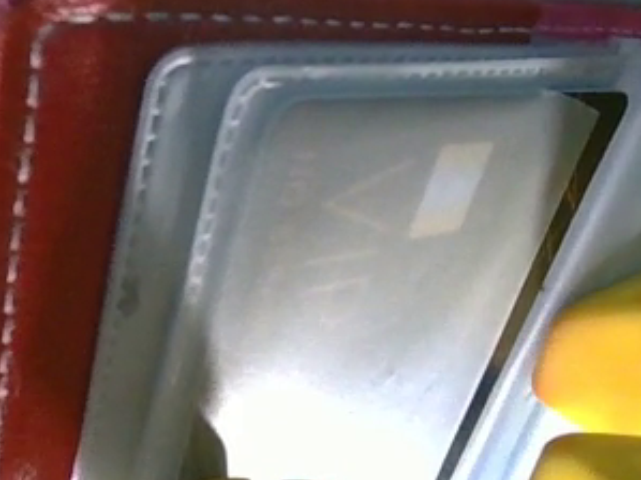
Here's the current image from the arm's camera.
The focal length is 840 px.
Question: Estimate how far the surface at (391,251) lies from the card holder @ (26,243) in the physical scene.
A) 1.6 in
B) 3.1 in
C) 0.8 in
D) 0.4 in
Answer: A)

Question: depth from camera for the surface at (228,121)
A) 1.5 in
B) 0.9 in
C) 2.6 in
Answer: C)

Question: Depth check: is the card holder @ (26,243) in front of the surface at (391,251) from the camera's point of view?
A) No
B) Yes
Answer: B)

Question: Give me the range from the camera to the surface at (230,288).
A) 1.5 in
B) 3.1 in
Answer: B)

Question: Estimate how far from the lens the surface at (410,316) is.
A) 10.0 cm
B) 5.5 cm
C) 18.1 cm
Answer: A)

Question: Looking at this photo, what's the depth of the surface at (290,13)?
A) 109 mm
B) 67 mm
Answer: B)

